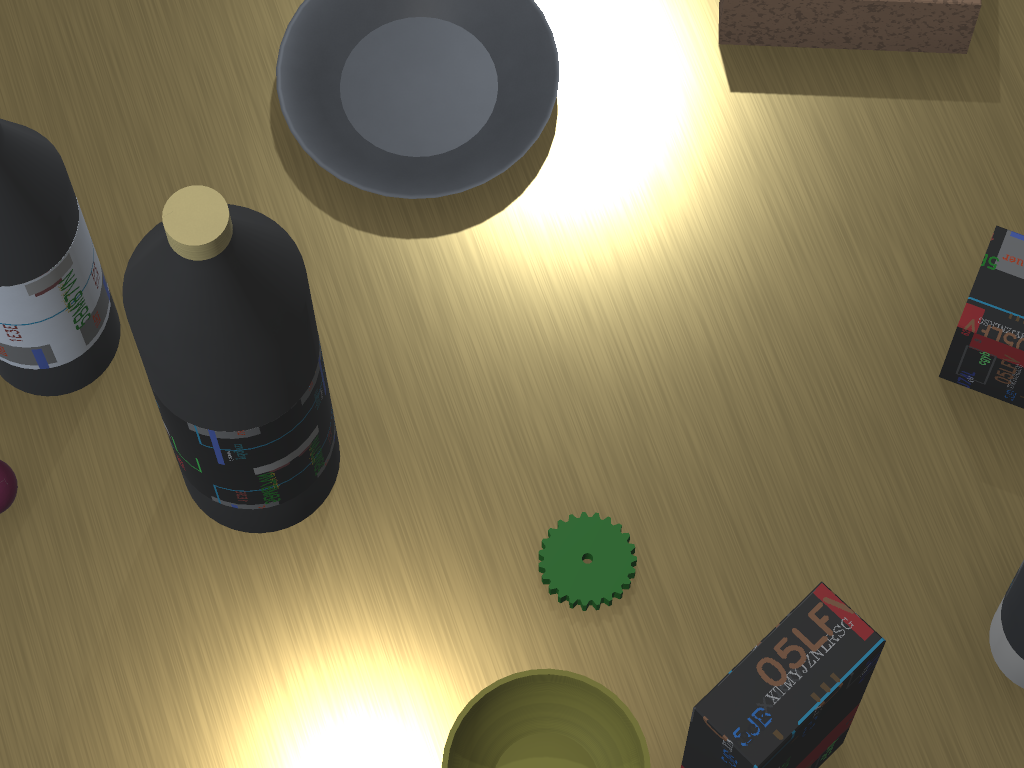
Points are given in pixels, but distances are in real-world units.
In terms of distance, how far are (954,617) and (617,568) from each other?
18.4 centimetres

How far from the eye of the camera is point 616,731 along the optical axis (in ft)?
4.632

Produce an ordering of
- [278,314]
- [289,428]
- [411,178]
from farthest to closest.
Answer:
[411,178] → [289,428] → [278,314]

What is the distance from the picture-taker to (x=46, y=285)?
1.383 metres

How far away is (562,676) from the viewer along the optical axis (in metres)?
1.407

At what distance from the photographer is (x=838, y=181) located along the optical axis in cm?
155.5

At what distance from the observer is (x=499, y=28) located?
1.583 meters

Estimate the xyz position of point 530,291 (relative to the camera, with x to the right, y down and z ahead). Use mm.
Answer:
(11, -53, 1530)

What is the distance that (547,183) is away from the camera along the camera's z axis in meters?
1.556

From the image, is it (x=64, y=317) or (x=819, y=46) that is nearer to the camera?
(x=64, y=317)

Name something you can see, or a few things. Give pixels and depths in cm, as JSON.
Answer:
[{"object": "plate", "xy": [417, 90], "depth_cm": 157.4}]

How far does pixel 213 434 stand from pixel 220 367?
0.086 meters

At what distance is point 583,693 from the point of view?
1.413 meters

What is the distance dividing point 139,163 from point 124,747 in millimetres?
347

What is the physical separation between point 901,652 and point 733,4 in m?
0.384

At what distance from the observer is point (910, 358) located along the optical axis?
151.3 centimetres

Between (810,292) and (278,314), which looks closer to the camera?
(278,314)

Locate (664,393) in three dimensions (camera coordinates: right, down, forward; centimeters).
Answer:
(8.5, 0.5, 150.6)
